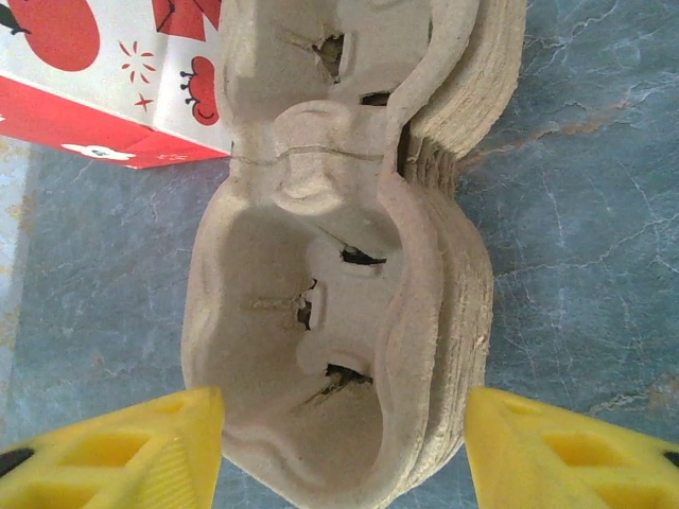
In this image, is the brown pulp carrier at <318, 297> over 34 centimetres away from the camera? no
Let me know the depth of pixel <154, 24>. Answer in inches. approximately 8.5 inches
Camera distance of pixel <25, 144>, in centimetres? approximately 49.7 centimetres
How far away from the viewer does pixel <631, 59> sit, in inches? approximately 6.0 inches
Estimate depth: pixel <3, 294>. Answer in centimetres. approximately 49.7 centimetres
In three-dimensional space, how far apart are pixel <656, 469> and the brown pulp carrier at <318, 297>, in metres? approximately 0.127 metres
